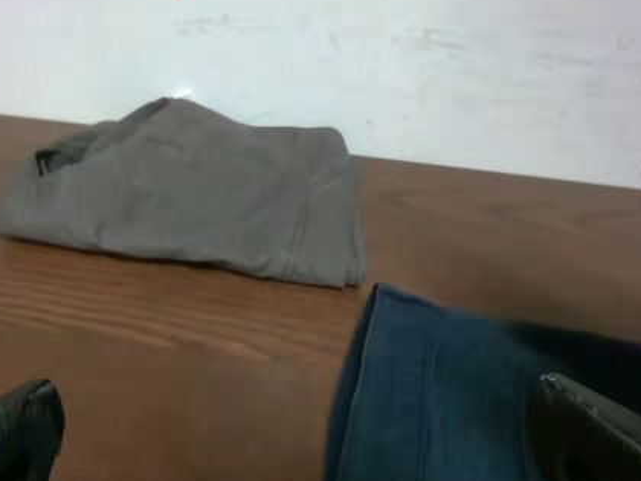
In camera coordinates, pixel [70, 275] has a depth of 36.9 cm.
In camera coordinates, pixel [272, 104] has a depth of 57.4 cm.
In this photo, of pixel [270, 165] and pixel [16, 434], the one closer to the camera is pixel [16, 434].
